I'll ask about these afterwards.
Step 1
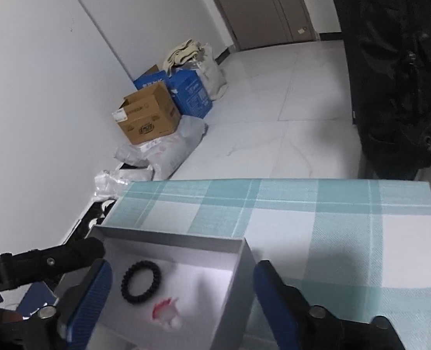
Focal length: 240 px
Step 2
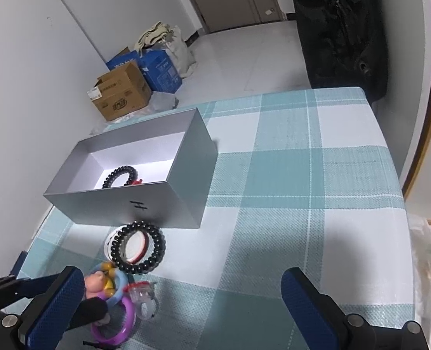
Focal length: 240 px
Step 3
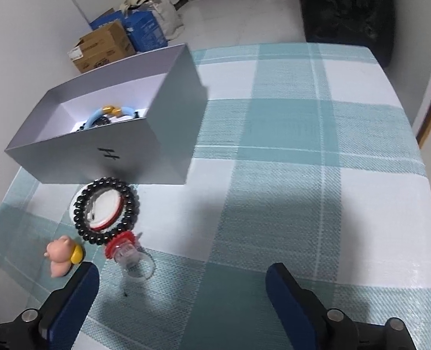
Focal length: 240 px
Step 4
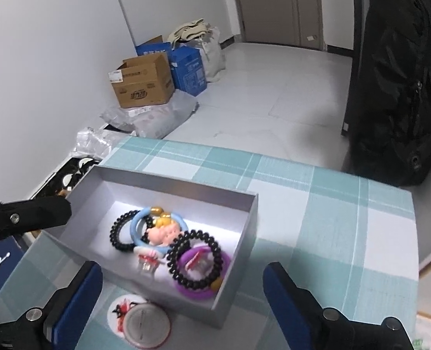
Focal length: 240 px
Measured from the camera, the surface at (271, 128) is 107.7 centimetres away.
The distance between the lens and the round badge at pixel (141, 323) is 16.4 centimetres.
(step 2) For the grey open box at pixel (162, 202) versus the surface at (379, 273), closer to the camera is the surface at (379, 273).
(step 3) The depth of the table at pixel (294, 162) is 15.6 centimetres.
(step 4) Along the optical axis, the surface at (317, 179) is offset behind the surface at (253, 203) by 9.2 centimetres.
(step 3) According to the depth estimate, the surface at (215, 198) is 15.5 centimetres from the camera.
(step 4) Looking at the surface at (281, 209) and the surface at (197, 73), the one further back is the surface at (197, 73).
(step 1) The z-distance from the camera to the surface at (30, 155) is 79.9 centimetres.
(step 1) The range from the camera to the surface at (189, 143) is 115.9 centimetres.
